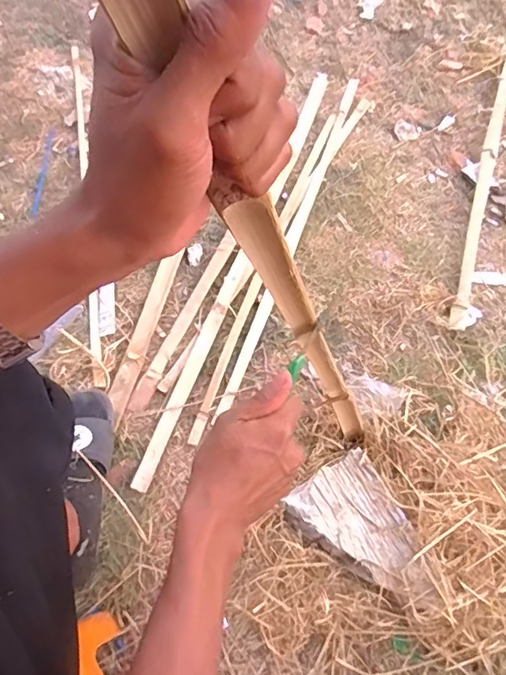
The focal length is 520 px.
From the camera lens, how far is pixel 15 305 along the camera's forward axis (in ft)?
0.754

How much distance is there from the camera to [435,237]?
0.995 meters

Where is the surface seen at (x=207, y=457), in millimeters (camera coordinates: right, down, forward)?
(-33, 88, 380)

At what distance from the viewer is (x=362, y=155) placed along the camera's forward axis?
1.078 meters

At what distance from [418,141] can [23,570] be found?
1077 millimetres

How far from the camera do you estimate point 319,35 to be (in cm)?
125.8

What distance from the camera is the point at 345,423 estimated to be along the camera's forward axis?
741 millimetres

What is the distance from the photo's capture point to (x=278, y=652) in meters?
0.636

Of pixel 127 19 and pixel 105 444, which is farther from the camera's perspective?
pixel 105 444

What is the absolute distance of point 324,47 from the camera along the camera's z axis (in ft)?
4.086

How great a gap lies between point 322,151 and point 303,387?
0.521 m

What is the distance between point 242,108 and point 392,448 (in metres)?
0.616

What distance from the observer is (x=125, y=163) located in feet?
0.603

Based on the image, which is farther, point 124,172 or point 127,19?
point 124,172

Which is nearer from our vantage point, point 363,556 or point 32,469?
point 32,469

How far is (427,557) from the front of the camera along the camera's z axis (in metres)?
0.634

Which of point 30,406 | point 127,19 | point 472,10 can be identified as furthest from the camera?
point 472,10

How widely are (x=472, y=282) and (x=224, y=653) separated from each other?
71.4 centimetres

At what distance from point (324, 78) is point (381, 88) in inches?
5.09

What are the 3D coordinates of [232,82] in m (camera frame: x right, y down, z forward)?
(-0.007, -0.085, 0.178)

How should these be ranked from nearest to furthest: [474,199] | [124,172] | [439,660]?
[124,172]
[439,660]
[474,199]

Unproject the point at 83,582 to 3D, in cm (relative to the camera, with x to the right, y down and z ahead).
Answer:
(-21.3, 30.9, 65.2)

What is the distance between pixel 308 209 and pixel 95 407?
0.535 meters
